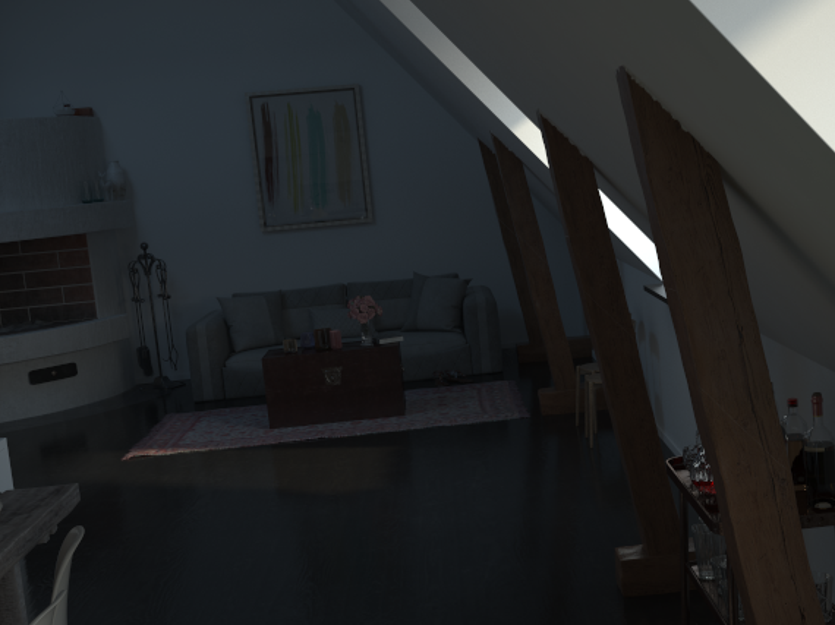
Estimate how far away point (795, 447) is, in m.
3.627
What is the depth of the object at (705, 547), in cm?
390.5
